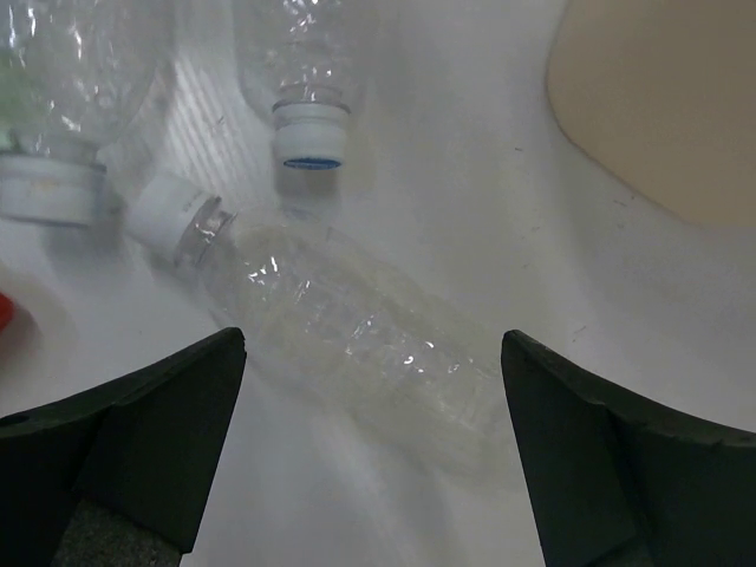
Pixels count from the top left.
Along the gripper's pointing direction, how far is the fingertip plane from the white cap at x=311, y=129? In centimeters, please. 8.3 cm ahead.
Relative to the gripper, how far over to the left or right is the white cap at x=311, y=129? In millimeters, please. 26 mm to the left, roughly.
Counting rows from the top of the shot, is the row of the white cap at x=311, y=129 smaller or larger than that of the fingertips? The row number is smaller for the white cap at x=311, y=129.
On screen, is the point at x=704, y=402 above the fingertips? No.
